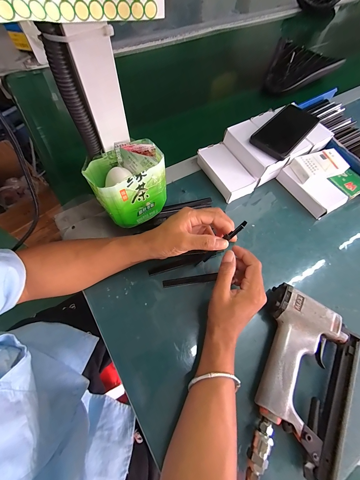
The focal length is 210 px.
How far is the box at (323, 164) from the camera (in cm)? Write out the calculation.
Opposite edges: (293, 172), (343, 159)
Actual span across the view ~ 10.4 cm
Apparent span = sqrt((343 - 293)**2 + (172 - 159)**2) = 52 px
Depth = focal length * actual span / apparent span = 210 * 10.4 / 52 = 42.0 cm
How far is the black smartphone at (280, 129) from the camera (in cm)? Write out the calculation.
Opposite edges: (304, 109), (264, 152)
Actual span across the view ~ 11.7 cm
Apparent span = sqrt((304 - 264)**2 + (152 - 109)**2) = 59 px
Depth = focal length * actual span / apparent span = 210 * 11.7 / 59 = 41.6 cm
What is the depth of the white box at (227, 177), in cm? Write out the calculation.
Opposite edges: (208, 146), (244, 195)
Actual span across the view ~ 12.6 cm
Apparent span = sqrt((244 - 208)**2 + (195 - 146)**2) = 61 px
Depth = focal length * actual span / apparent span = 210 * 12.6 / 61 = 43.4 cm
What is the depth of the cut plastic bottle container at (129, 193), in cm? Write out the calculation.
Opposite edges: (115, 143), (161, 211)
Actual span across the view ~ 12.3 cm
Apparent span = sqrt((161 - 115)**2 + (211 - 143)**2) = 82 px
Depth = focal length * actual span / apparent span = 210 * 12.3 / 82 = 31.5 cm
